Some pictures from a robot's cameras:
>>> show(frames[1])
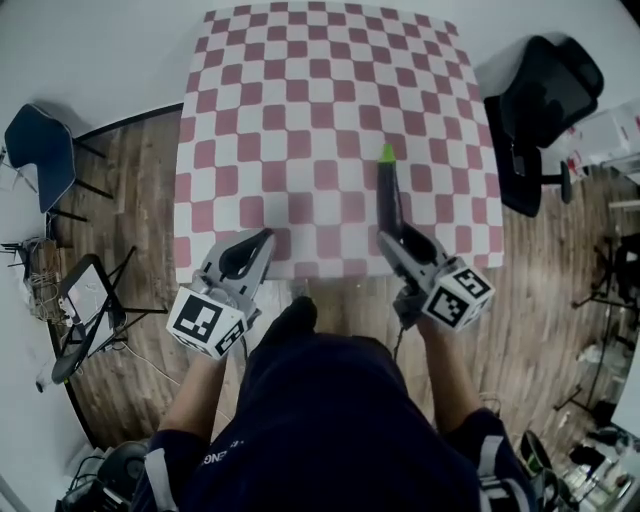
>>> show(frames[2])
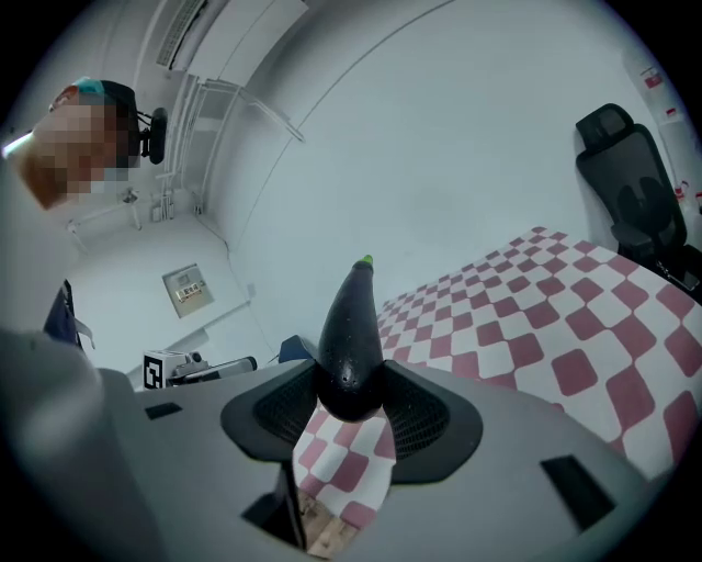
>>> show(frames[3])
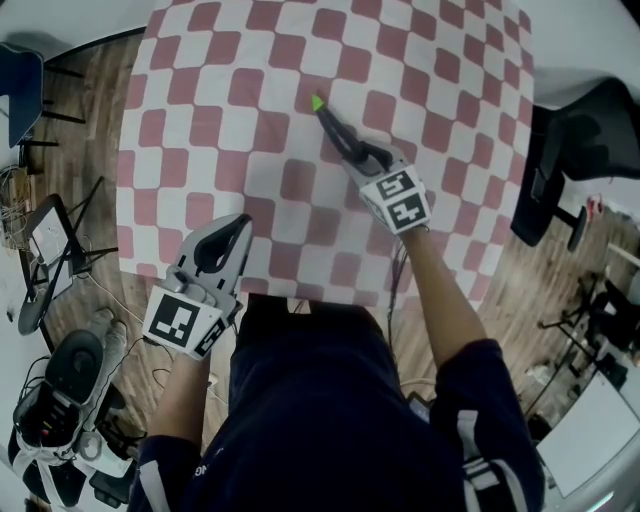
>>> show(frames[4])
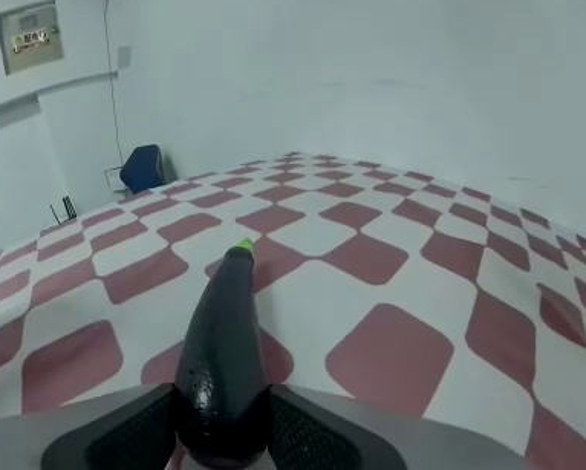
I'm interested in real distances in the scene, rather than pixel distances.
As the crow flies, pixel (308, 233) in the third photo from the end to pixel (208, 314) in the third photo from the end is one hundred seventy centimetres.
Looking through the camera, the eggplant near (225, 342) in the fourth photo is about ten centimetres away.
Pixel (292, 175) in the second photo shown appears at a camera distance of one hundred four centimetres.
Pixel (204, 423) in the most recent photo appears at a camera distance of seven centimetres.
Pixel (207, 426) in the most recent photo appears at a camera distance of seven centimetres.
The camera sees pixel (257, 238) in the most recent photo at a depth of twenty-eight centimetres.
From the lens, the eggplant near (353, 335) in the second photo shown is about eleven centimetres away.
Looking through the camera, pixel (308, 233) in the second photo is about one hundred twenty-one centimetres away.
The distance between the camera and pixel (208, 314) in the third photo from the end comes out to one hundred sixty-six centimetres.
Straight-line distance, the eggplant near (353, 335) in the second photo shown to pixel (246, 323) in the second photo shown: two hundred forty-seven centimetres.
